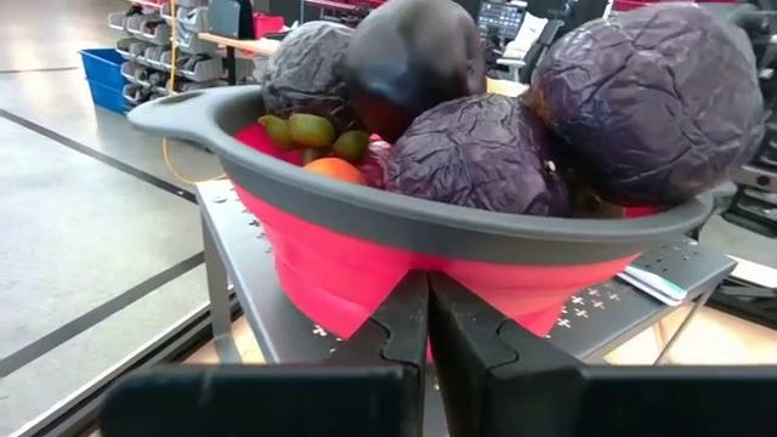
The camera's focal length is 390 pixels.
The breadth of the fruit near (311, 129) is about 1.9 centimeters.
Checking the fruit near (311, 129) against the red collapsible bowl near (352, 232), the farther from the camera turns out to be the fruit.
